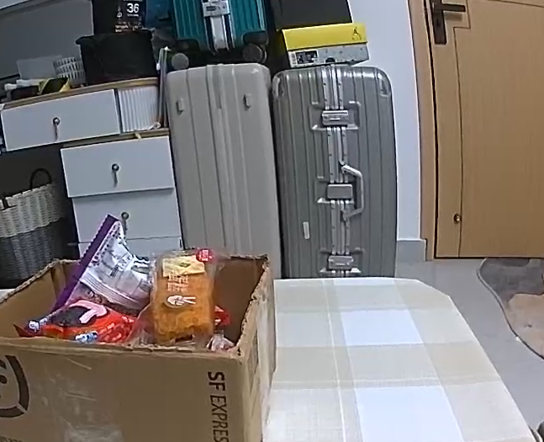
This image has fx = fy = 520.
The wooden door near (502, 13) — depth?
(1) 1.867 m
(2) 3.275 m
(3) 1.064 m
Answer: 1
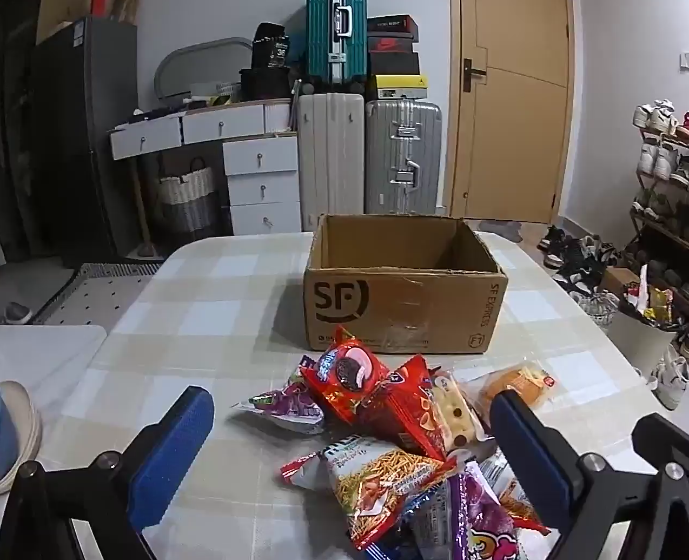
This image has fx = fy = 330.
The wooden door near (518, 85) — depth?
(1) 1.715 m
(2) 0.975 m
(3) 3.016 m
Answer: 1
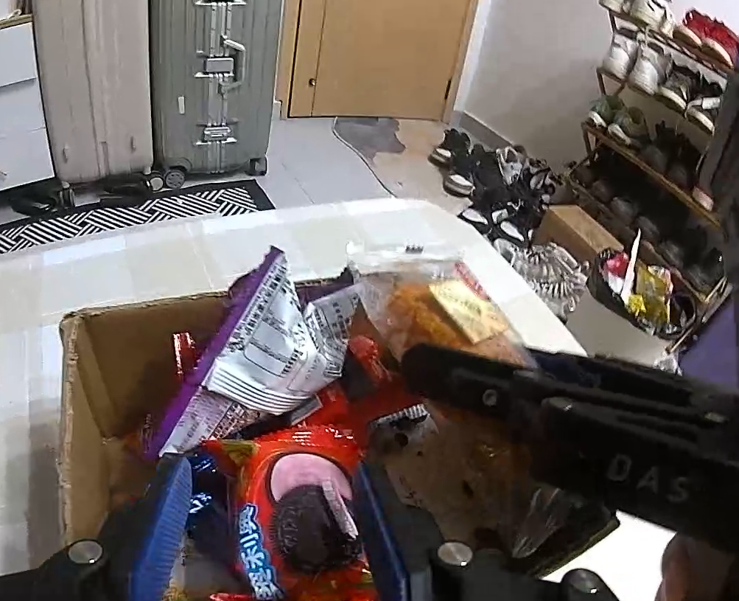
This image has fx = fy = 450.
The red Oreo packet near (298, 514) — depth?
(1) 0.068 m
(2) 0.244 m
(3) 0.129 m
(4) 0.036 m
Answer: 3
